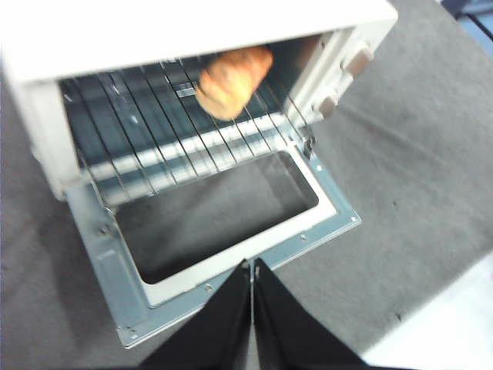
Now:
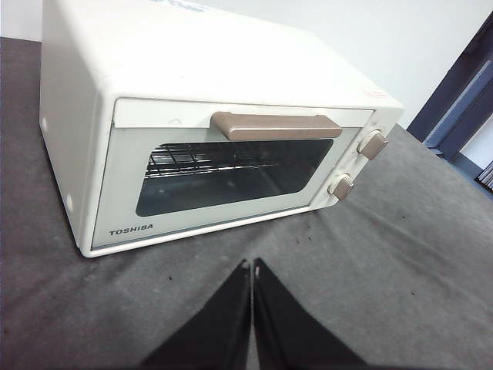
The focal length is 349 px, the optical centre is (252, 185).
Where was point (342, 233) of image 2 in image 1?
[331, 145]
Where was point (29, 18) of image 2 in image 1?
out of view
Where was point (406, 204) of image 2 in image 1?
[412, 102]
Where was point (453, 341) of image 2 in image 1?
[425, 247]
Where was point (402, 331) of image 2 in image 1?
[374, 241]
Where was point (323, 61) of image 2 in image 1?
out of view
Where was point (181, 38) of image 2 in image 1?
out of view
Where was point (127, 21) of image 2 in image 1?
out of view
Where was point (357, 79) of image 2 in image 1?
out of view
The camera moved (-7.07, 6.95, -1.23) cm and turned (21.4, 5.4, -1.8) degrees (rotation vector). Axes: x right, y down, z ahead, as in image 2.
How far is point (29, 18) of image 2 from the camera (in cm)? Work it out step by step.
Same point in image 1: out of view, so can't triangulate
Depth by eye ≈ 57.5 cm
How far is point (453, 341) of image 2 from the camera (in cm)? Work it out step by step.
Same point in image 1: (425, 247)
Lens distortion: small
Corrected for the turn = (425, 247) rotated by (-21.4, -5.4, 1.8) degrees = (404, 398)
Shift in y = 398 − 341 = 57 px
Pixels from centre = 398 − 185 = 213 px
Depth = (focal length × move down − pixels from centre × move ahead) ÷ shift = (349 × 6.95 − 213 × (-1.23)) ÷ 57 = (2425.55 − (-261.99)) ÷ 57 = 2687.54 ÷ 57 = 47.1 cm
